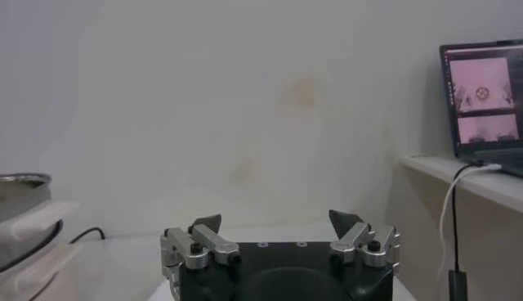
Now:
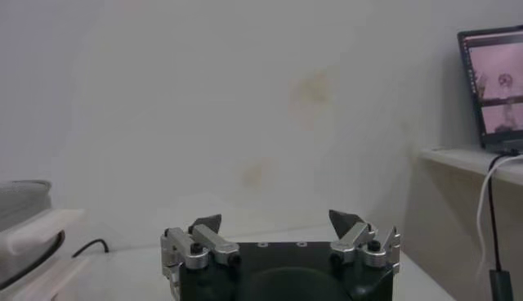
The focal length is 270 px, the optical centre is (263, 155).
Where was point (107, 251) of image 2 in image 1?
[103, 238]
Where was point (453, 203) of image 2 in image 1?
[431, 207]
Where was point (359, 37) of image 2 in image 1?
[346, 46]
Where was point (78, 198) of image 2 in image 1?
[77, 188]
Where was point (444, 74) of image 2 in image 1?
[426, 84]
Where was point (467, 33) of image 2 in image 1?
[448, 47]
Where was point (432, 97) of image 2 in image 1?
[414, 106]
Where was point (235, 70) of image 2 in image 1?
[227, 74]
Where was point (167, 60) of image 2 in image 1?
[162, 62]
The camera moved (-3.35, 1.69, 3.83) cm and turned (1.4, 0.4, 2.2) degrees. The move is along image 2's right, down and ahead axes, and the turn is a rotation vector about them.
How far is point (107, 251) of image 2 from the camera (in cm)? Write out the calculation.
Match in image 1: (103, 238)
Lens distortion: small
Without the rotation = (103, 238) rotated by (-1.4, -0.4, -2.2) degrees = (103, 252)
Parallax in x = 103 − 107 = -4 px, too small to triangulate
Depth ≈ 61.4 cm
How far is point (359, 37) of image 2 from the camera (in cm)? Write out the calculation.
Match in image 1: (346, 46)
Lens distortion: small
Without the rotation = (346, 46) rotated by (-1.4, -0.4, -2.2) degrees = (339, 51)
Parallax in x = 339 − 359 = -20 px
Pixels from centre = 339 − 263 = 76 px
Depth = (focal length × move right − pixels from centre × move ahead) / parallax = (270 × (-3.35) − 76 × 3.83) / (-20) = (-904.5 − 291.08) / (-20) = -1195.58 / (-20) = 59.8 cm
